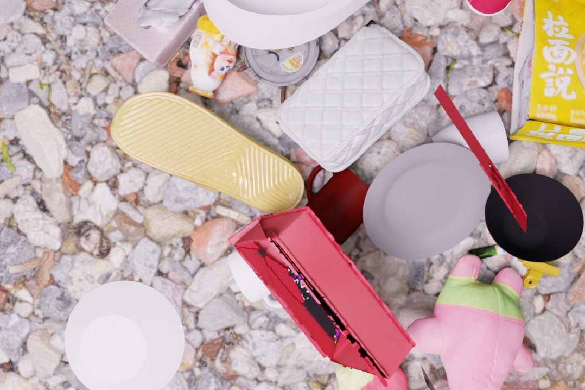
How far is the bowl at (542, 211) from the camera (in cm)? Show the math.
Opposite edges: (485, 218), (583, 218)
Physical size: about 13.4 cm
Apparent size = 583 - 485 = 98 px
Focal length: about 500 px
Depth = focal length * physical size / apparent size = 500 * 13.4 / 98 = 68.4 cm
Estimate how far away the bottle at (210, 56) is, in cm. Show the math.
Opposite edges: (212, 22), (191, 91)
Physical size: about 9.8 cm
Apparent size = sqrt((212 - 191)^2 + (91 - 22)^2) = 72 px
Depth = focal length * physical size / apparent size = 500 * 9.8 / 72 = 68.1 cm
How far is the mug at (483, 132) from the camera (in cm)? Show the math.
Opposite edges: (431, 138), (507, 138)
Physical size: about 10.5 cm
Apparent size = 507 - 431 = 76 px
Depth = focal length * physical size / apparent size = 500 * 10.5 / 76 = 69.1 cm
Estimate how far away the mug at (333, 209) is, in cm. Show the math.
Opposite edges: (340, 171), (340, 244)
Physical size: about 10.0 cm
Apparent size = 244 - 171 = 73 px
Depth = focal length * physical size / apparent size = 500 * 10.0 / 73 = 68.5 cm
